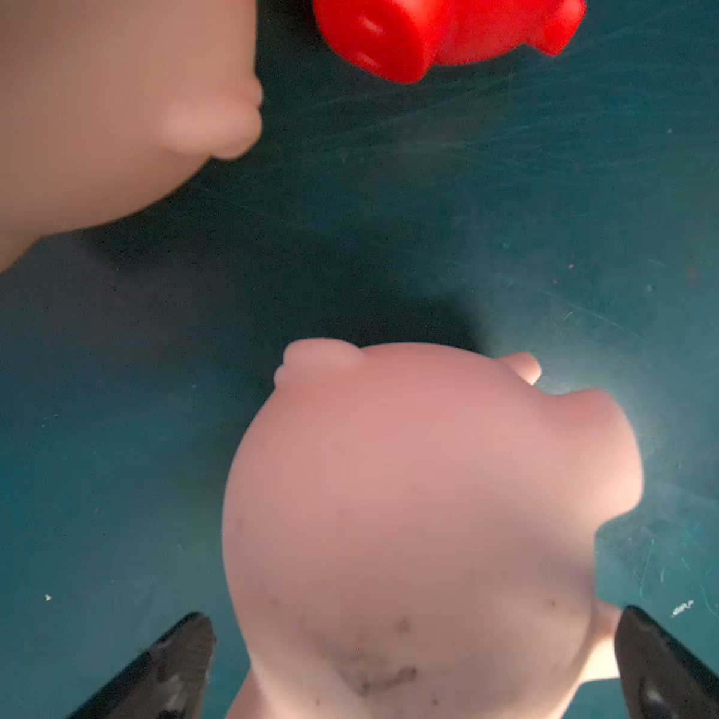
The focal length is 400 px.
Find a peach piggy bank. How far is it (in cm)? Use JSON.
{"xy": [423, 490], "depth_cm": 8.2}
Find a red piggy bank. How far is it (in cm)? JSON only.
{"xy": [390, 36], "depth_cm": 9.3}
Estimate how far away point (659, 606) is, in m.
0.217
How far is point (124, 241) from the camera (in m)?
0.140
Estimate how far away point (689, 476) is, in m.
0.197
